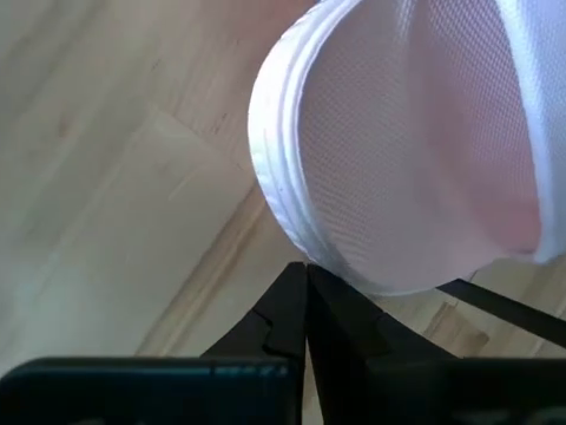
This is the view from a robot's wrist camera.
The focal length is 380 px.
Of the two, the spot at pixel (52, 36) and the spot at pixel (247, 133), the farther is the spot at pixel (247, 133).
From the lens, the spot at pixel (550, 280) is about 19.2 cm away.
The spot at pixel (188, 67) lies at roughly 9.2 cm from the camera.
The camera sees the spot at pixel (147, 48) at a depth of 8.8 cm.
